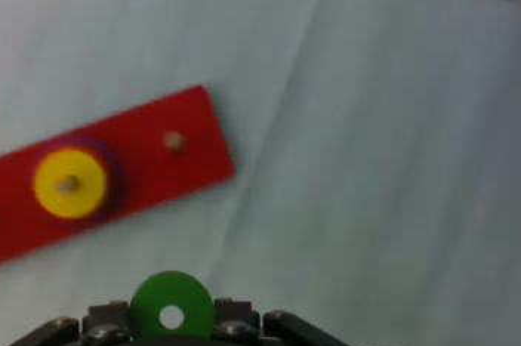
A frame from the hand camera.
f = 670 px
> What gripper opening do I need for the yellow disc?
35 millimetres
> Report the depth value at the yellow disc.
320 millimetres
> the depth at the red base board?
328 millimetres
